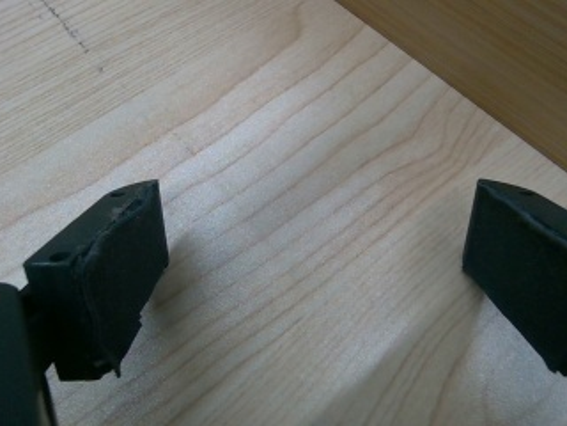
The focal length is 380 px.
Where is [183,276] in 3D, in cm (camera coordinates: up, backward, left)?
(-1.6, -9.8, 2.5)

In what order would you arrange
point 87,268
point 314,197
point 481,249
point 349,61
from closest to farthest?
1. point 87,268
2. point 481,249
3. point 314,197
4. point 349,61

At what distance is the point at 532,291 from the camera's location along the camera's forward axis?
7.2cm

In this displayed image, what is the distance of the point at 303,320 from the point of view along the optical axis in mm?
93

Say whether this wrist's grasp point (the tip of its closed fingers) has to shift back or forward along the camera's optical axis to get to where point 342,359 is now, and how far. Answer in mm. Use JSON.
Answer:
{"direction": "back", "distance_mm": 23}

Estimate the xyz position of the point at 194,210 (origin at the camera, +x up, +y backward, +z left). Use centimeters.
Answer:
(0.1, -10.5, 2.4)

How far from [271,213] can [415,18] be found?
7.6cm

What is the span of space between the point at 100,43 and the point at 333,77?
0.081 metres

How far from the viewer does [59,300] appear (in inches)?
2.35

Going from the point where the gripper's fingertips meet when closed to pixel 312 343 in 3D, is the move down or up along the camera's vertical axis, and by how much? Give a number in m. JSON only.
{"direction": "down", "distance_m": 0.025}

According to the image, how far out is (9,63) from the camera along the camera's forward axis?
0.418 feet

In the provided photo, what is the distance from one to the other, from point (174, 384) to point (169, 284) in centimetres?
2.3

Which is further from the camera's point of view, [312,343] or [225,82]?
[225,82]

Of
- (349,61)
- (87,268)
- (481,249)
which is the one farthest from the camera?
(349,61)

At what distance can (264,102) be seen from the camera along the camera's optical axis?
0.121 metres

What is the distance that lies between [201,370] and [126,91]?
88 millimetres

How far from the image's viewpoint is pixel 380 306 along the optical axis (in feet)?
0.311

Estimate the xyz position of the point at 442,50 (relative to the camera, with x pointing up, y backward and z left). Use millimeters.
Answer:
(51, -118, -49)

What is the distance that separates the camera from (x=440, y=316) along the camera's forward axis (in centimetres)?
9.4

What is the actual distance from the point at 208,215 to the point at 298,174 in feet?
0.091

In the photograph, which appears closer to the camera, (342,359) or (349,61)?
(342,359)

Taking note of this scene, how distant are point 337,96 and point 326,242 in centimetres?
4.9

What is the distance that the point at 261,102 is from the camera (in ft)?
0.397

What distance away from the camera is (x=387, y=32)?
13.1 centimetres

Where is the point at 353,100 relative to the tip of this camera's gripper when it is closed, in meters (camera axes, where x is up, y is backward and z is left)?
(0.042, -0.009, -0.010)

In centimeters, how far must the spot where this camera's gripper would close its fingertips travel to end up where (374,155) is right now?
2.8

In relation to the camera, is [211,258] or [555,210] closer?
[555,210]
